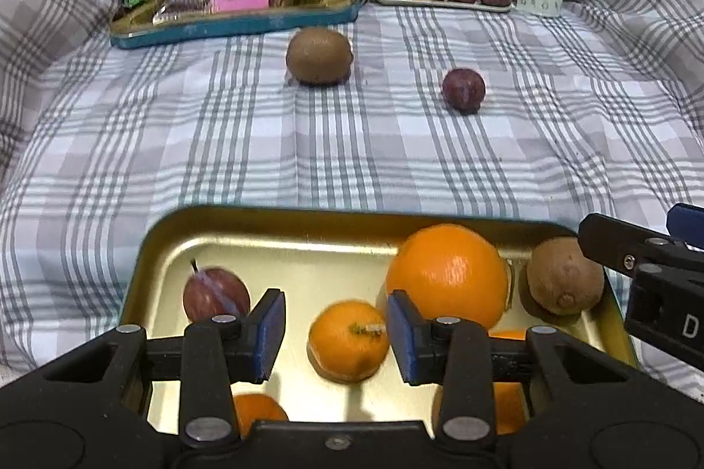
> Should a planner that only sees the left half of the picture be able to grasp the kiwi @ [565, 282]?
no
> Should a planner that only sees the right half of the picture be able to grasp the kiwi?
yes
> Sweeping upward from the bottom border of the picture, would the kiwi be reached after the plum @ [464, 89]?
no
